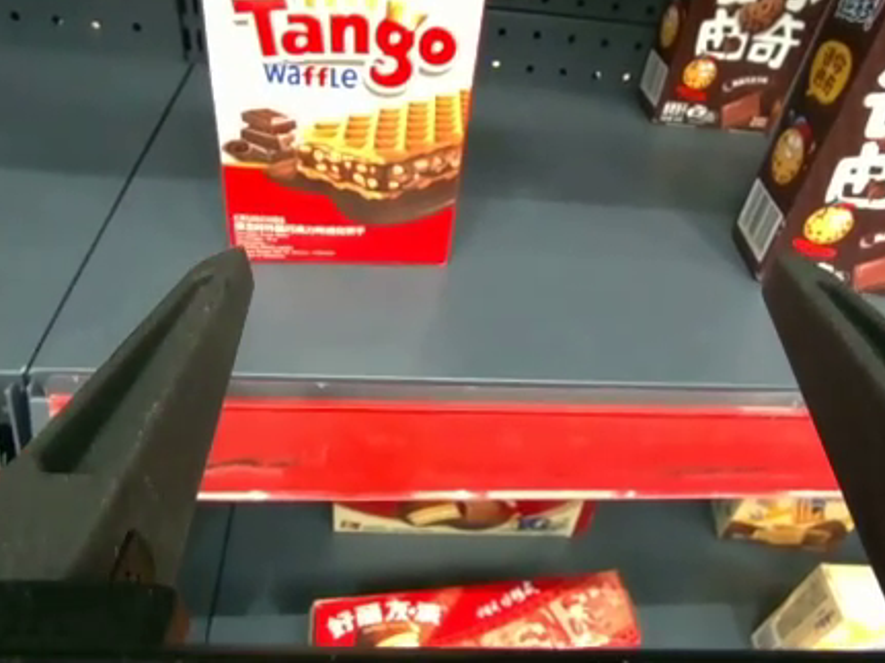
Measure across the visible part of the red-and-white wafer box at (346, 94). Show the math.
True span ≈ 9.6 cm
Edge pixels: (212, 94), (471, 94)
Span in the image = 471 − 212 = 259 px
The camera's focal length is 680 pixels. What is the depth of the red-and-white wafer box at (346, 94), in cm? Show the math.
Depth = focal length × true span / span in the image = 680 × 9.6 / 259 = 25.2 cm
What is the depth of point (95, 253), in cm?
29.8
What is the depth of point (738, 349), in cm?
29.6
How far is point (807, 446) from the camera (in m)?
0.28
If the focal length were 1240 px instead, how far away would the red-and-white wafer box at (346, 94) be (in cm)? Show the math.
Depth = focal length × true span / span in the image = 1240 × 9.6 / 259 = 46.0 cm
